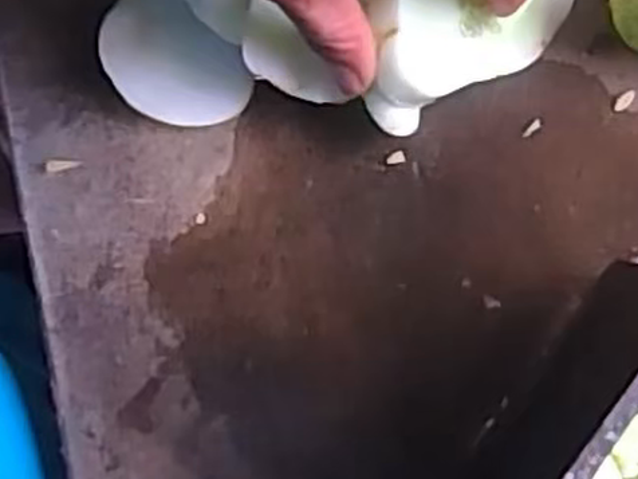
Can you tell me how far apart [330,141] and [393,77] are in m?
0.048

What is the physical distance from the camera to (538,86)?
35.5 cm

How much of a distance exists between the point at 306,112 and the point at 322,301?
77 millimetres

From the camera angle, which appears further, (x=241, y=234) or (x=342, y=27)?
(x=241, y=234)

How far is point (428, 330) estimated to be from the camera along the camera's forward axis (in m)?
0.338

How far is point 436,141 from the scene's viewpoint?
1.159 feet

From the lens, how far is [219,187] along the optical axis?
36.7cm

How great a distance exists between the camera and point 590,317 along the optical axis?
322 mm

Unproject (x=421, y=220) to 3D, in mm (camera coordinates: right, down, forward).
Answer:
(38, -7, 349)

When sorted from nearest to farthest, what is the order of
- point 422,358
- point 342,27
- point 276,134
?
point 342,27, point 422,358, point 276,134

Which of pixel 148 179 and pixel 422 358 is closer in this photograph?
pixel 422 358

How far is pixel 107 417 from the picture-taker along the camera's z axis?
343mm

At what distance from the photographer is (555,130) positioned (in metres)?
0.350

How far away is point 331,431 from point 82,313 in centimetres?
10.0

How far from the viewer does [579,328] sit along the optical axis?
12.68 inches

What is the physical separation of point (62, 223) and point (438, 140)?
0.143m

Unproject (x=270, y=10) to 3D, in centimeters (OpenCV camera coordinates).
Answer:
(-1.6, -8.0, 33.2)

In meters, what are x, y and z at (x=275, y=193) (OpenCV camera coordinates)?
(-0.015, -0.017, 0.361)

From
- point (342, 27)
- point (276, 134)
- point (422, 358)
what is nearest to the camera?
point (342, 27)

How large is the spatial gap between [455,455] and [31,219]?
179 millimetres

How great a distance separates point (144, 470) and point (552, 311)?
0.149 m

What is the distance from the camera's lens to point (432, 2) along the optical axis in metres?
0.326
